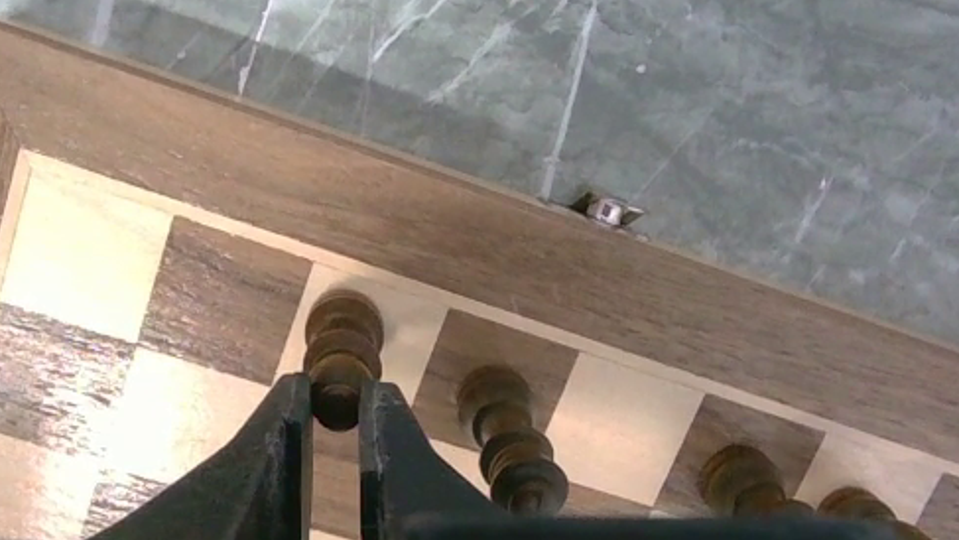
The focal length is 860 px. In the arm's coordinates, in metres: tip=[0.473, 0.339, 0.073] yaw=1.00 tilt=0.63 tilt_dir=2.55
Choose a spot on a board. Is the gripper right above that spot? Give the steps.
Board: at (142, 217)
Spot straight below the gripper: (347, 350)
Gap right in the picture ≈ -0.042 m
Gap up in the picture ≈ 0.025 m
Picture right, in the arm's axes = (cos(yaw), sin(yaw)) = (cos(1.00), sin(1.00)) = (0.540, 0.841)
Picture up, in the arm's axes = (-sin(yaw), cos(yaw)) = (-0.841, 0.540)
Move = gap right × picture right + gap up × picture up = -0.042 × (0.540, 0.841) + 0.025 × (-0.841, 0.540) = (-0.044, -0.022) m
Target = tip + move = (0.473, 0.339) + (-0.044, -0.022) = (0.429, 0.317) m
Distance to move = √((-0.044)² + (-0.022)²) = 0.049 m
Lined up (within 0.02 m)? 0.049 ≥ 0.02, so no
